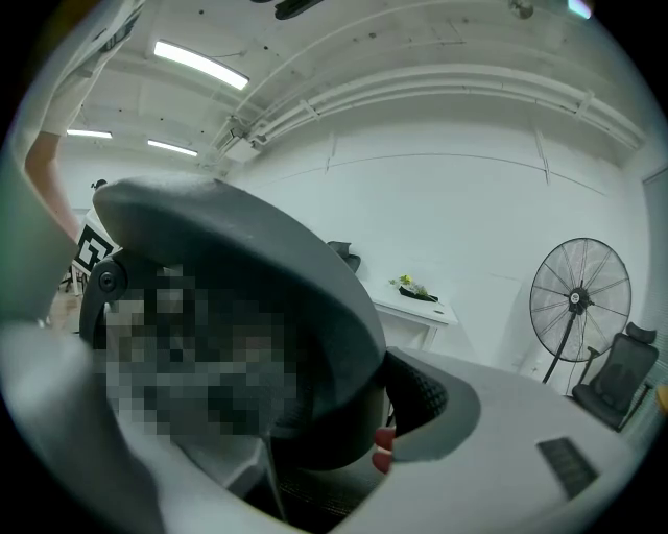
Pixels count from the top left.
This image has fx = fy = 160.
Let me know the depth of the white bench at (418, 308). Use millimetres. 1025 mm
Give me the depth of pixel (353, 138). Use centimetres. 192 cm
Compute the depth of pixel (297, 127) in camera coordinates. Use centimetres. 262 cm
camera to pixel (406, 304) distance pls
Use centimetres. 111 cm
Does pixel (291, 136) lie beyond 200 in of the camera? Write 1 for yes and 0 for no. 0
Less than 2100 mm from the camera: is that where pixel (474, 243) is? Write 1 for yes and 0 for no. 1
